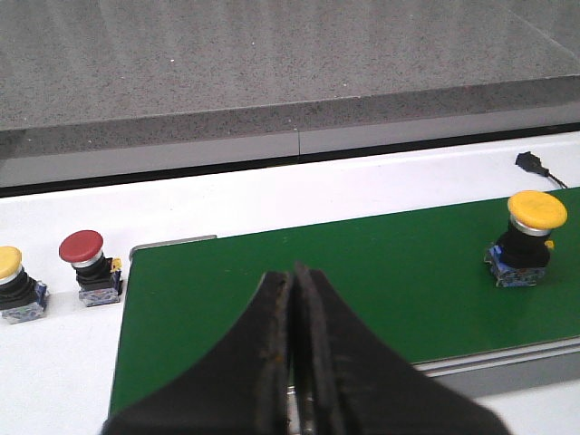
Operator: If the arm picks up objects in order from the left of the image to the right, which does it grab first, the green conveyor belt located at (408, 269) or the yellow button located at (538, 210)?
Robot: The green conveyor belt
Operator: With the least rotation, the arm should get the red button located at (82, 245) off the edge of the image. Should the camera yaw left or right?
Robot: Right
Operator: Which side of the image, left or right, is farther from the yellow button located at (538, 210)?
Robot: Left
